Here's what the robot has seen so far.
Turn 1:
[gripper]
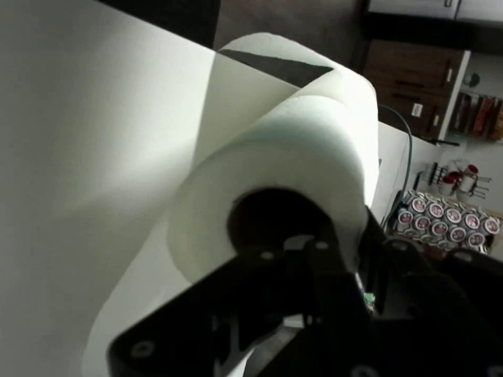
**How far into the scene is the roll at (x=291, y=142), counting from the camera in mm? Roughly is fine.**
144 mm

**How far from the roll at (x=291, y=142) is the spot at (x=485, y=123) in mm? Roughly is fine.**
3032 mm

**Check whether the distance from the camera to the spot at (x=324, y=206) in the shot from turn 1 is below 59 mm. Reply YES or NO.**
NO

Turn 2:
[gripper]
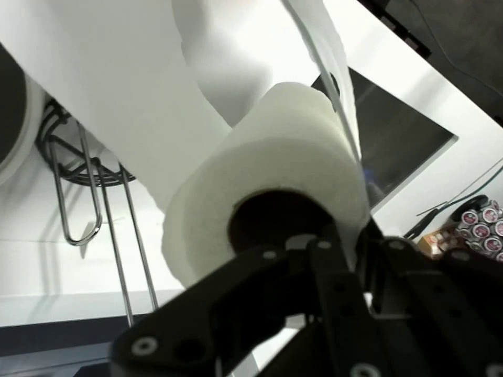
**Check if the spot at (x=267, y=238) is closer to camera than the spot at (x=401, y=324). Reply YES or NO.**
NO

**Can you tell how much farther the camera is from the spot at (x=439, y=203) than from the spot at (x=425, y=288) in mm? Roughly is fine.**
1099 mm

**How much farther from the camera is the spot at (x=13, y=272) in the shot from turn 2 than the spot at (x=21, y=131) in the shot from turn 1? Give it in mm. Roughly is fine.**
457 mm

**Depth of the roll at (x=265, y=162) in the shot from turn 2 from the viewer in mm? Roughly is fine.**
140 mm

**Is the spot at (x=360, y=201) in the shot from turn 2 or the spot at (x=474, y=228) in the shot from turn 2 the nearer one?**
the spot at (x=360, y=201) in the shot from turn 2

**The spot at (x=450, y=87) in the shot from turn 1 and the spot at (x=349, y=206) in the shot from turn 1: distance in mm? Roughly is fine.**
2717 mm

